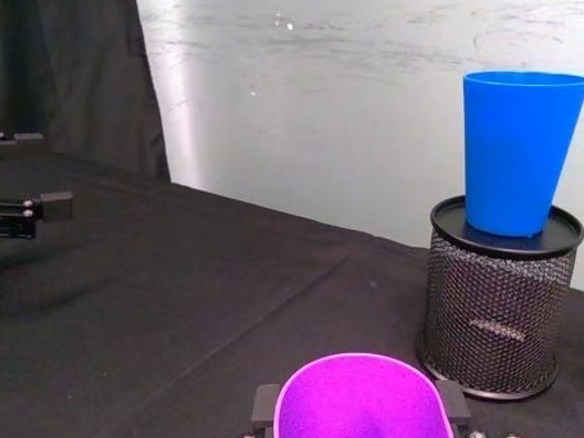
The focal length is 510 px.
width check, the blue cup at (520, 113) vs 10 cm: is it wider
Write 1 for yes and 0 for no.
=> 0
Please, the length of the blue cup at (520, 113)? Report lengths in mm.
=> 94 mm
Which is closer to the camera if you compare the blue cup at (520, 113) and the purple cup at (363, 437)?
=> the purple cup
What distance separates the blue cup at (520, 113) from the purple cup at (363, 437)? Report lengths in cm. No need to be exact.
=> 17 cm
